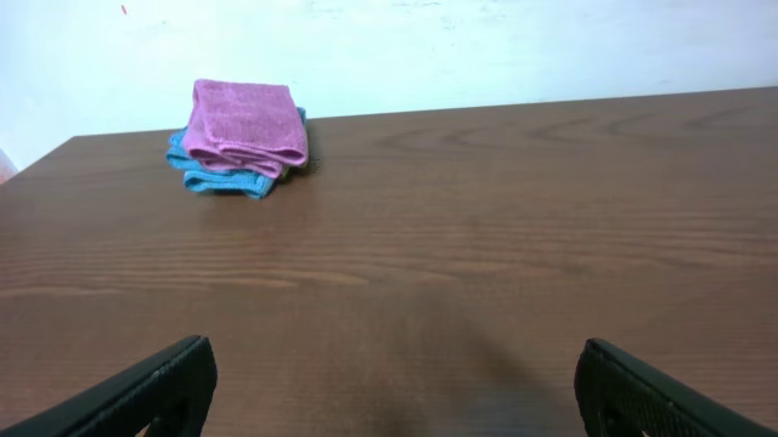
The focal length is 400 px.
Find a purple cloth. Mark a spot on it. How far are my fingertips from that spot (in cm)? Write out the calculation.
Where the fingertips would meet: pixel (388, 359), depth ≈ 9.5 cm
Purple cloth: pixel (247, 129), depth ≈ 40.8 cm
Forward = object depth − fingertip depth = 40.8 − 9.5 = 31.3 cm
Right of the fingertips ≈ -14.9 cm
Down from the fingertips ≈ -12.7 cm
Distance = √(forward² + right² + down²) = √(31.3² + (-14.9)² + (-12.7)²) = 36.9 cm
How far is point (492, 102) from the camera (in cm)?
62.2
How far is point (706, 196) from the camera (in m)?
0.385
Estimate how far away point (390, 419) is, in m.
0.238
